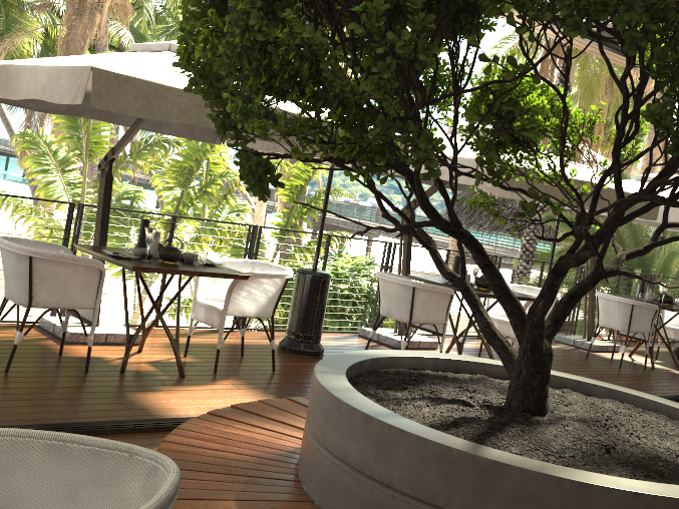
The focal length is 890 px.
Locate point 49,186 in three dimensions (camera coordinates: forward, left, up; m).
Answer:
(13.00, 4.24, 0.99)

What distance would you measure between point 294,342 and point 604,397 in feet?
14.0

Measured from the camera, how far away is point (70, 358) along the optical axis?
617cm

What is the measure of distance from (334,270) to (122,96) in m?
10.6

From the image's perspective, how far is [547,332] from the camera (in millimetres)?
2980

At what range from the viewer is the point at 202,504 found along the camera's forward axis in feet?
8.29

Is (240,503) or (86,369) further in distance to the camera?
(86,369)

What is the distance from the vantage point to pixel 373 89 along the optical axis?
6.06 feet

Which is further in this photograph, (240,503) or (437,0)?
(437,0)

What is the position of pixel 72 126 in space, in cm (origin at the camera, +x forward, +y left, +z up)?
(1311, 395, 189)

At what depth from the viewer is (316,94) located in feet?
6.67

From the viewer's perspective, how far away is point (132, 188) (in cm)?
1411

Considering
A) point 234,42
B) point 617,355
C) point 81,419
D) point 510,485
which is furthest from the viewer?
point 617,355

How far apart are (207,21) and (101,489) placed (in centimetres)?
119

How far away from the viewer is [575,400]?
10.6ft

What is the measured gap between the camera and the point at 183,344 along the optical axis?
287 inches

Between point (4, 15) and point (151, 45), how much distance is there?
73.6 feet

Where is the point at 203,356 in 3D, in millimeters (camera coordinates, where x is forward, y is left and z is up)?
(6955, 1054, -782)

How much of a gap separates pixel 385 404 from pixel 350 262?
12696mm

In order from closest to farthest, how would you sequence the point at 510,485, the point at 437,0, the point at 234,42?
the point at 234,42 → the point at 510,485 → the point at 437,0

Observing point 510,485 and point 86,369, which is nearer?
point 510,485

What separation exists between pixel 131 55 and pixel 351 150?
407 centimetres

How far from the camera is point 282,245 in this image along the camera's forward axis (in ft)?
53.0
